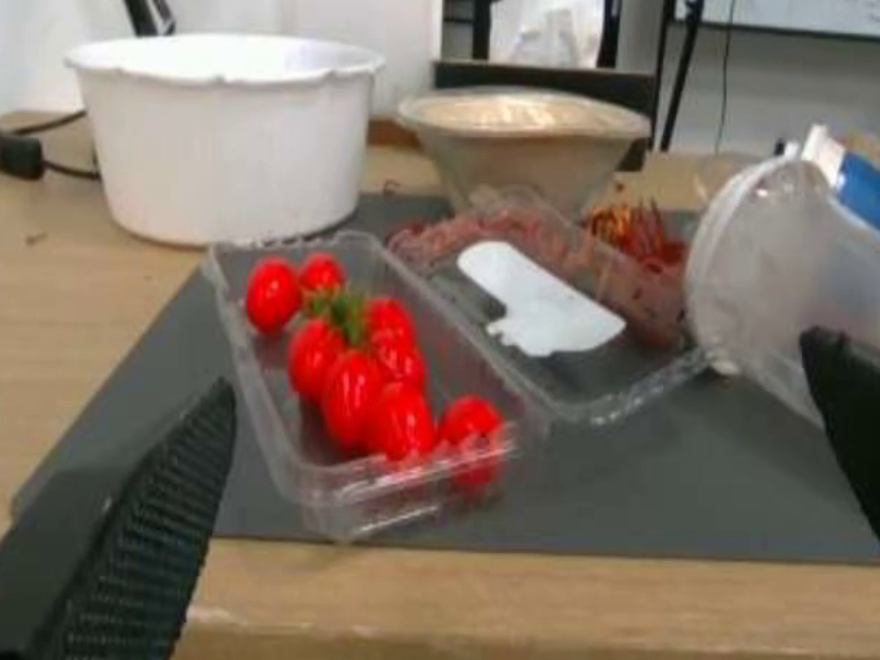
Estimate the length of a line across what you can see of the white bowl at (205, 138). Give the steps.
True size ≈ 17.6 cm
Edges: (96, 145), (366, 130)
Apparent size = √((366 − 96)² + (145 − 130)²) = 270 px
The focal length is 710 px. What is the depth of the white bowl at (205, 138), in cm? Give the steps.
Distance = focal length × true size ÷ apparent size = 710 × 17.6 ÷ 270 = 46.3 cm
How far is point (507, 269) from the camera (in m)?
0.389
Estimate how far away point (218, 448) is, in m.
0.113
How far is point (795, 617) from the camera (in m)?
0.221
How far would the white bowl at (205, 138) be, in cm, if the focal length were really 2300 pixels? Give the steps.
Distance = focal length × true size ÷ apparent size = 2300 × 17.6 ÷ 270 = 149.9 cm
